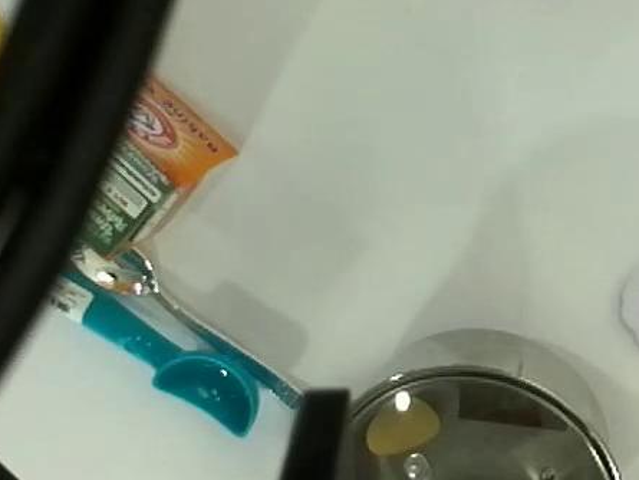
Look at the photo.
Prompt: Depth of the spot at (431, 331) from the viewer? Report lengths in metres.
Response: 0.583 metres

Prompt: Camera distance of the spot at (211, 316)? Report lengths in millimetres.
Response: 615 millimetres

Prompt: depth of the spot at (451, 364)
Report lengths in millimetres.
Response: 529 millimetres

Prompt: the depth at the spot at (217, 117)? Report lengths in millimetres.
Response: 577 millimetres

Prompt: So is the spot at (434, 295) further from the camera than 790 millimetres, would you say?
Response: no

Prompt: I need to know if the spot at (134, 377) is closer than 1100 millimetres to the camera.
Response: yes

